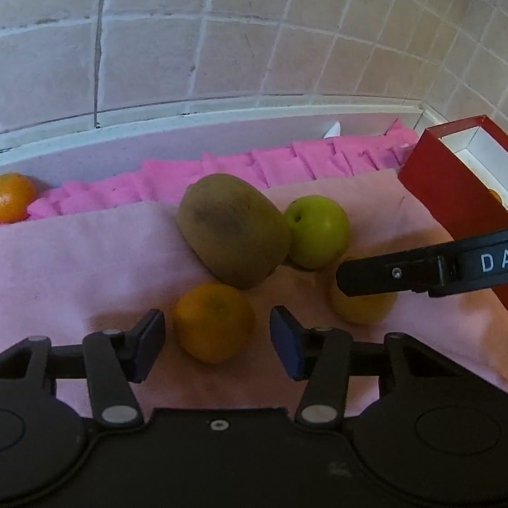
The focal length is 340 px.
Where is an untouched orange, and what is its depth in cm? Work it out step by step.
Location: (213, 321)
Endpoints: (176, 341), (251, 304)
Size in pixels = √((251 − 176)² + (341 − 304)²) = 84 px
Physical size ≈ 4.1 cm
Depth = focal length × physical size / size in pixels = 340 × 4.1 / 84 = 16.6 cm
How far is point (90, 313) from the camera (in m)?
0.161
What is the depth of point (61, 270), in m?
0.170
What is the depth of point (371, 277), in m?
0.153
